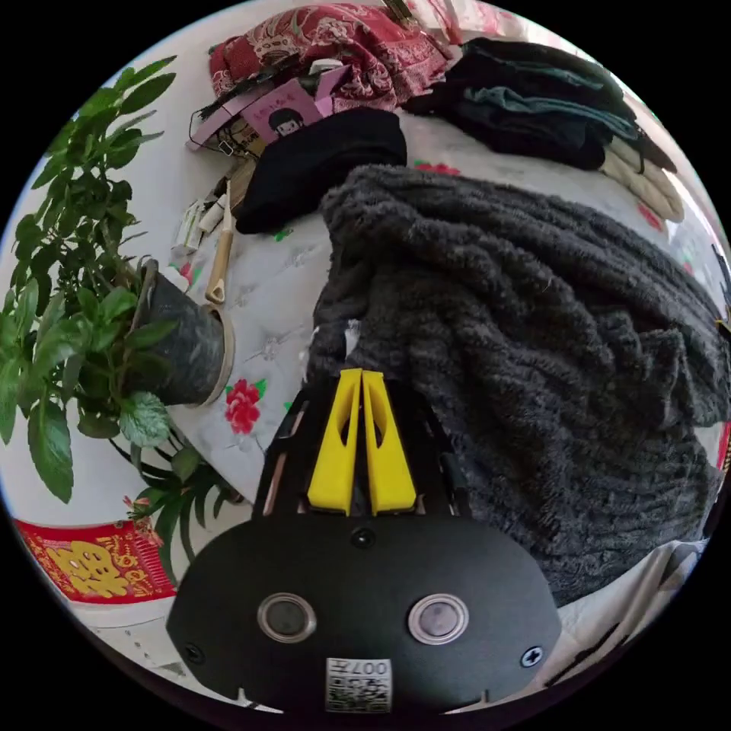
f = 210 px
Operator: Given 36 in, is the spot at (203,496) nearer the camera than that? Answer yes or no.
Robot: yes
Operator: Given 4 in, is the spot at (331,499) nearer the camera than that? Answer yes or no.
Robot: yes
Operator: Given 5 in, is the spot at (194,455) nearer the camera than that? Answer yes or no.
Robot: no
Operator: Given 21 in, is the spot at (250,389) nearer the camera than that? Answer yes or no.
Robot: yes
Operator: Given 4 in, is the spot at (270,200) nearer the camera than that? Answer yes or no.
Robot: no
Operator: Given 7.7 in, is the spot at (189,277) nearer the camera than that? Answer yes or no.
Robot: no
